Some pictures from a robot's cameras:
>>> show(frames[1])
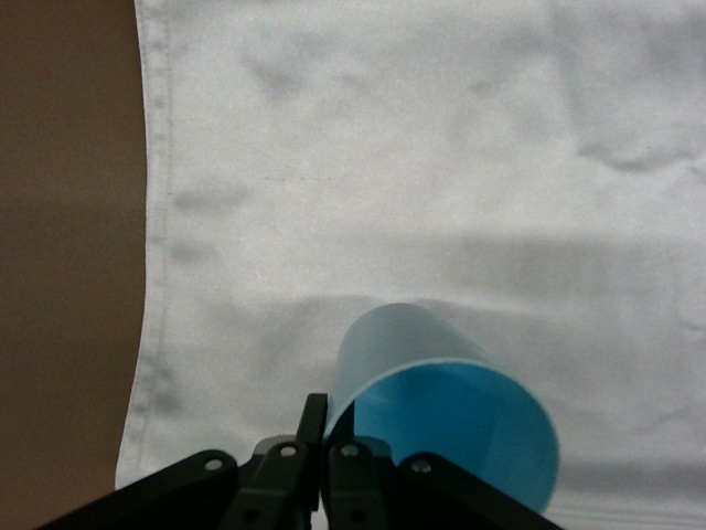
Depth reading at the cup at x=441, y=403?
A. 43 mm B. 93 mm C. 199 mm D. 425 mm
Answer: C
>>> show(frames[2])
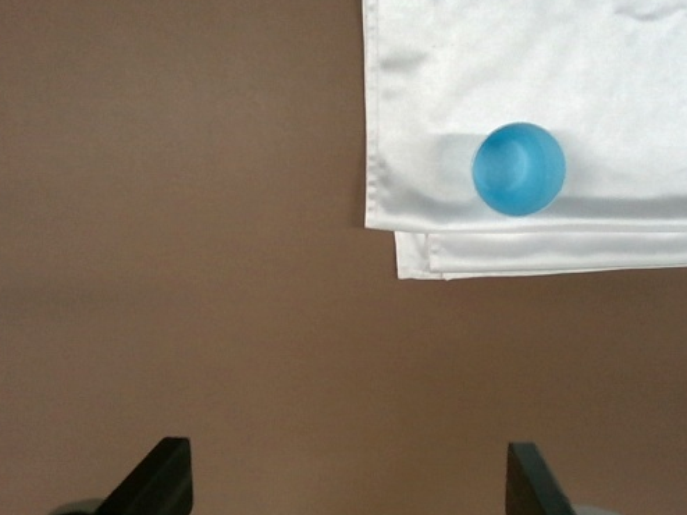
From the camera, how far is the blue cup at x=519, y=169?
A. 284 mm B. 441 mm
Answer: B
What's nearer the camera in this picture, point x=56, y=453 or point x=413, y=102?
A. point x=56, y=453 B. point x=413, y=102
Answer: B
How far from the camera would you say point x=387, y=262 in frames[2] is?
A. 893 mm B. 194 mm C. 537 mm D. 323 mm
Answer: C
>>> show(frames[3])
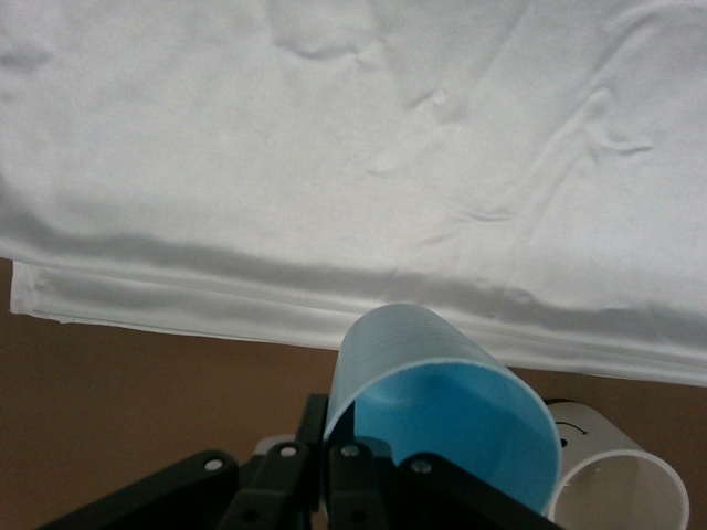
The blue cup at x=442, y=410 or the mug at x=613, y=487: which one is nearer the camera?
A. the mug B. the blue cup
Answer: B
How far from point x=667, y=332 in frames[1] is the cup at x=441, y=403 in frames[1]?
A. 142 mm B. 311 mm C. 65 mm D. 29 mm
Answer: A
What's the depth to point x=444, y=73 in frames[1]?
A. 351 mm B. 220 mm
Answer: B
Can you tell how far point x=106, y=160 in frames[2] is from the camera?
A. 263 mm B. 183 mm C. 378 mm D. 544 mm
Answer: D
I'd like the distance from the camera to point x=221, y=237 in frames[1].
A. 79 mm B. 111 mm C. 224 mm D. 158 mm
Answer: C
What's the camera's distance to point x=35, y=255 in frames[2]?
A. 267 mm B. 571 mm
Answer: B
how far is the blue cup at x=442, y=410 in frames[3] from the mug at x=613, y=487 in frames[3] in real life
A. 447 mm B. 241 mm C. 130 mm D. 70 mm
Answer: B
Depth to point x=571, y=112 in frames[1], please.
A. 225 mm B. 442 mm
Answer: A
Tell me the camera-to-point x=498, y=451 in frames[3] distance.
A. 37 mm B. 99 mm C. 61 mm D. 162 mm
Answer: D
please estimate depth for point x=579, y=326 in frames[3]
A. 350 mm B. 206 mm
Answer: A
